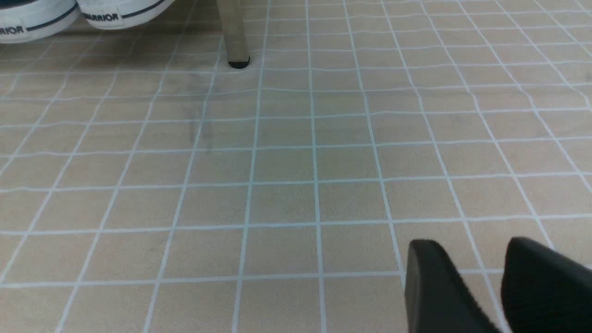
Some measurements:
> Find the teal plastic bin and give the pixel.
This image doesn't seem to have a teal plastic bin in it.
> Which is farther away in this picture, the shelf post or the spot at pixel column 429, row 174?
The shelf post
